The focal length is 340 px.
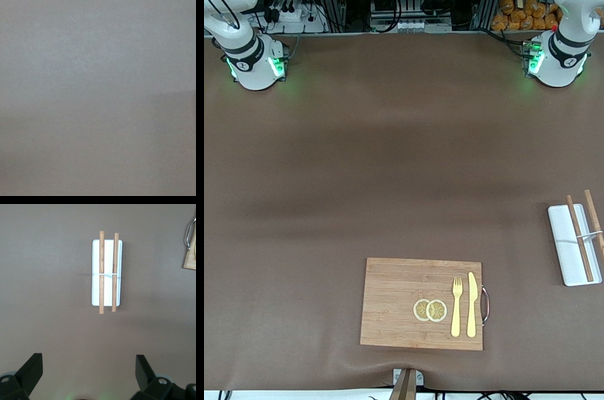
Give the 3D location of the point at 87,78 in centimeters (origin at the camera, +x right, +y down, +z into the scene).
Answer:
(-2.0, -3.6, 62.8)

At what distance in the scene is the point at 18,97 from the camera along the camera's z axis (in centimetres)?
60.2

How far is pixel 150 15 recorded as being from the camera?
647mm

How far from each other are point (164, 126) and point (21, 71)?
285 millimetres

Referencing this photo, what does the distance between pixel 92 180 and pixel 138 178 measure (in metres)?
0.086

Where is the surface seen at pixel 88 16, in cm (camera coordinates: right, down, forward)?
(-1.8, -15.2, 62.3)

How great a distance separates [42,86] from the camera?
611 mm

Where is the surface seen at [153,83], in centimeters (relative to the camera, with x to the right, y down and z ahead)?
(9.9, -2.7, 65.4)

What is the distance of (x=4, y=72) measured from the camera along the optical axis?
59.5cm

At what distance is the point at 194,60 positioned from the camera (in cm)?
66.9

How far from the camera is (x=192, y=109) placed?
67.3cm

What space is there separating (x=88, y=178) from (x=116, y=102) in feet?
0.488

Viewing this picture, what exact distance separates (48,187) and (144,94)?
0.816 ft

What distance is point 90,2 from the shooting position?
2.040 feet

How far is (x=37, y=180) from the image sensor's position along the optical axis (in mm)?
617

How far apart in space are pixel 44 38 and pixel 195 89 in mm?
298

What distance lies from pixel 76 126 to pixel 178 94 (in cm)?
20.1

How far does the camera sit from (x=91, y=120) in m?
0.633
